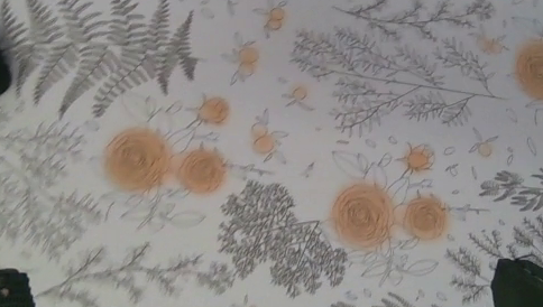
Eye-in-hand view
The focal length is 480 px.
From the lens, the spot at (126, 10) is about 0.314 meters away.
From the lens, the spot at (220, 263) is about 0.294 meters away.
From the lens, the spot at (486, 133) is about 0.333 meters away.
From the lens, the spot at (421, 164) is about 0.322 meters away.
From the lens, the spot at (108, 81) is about 0.304 meters away.
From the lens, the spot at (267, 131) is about 0.312 meters away.
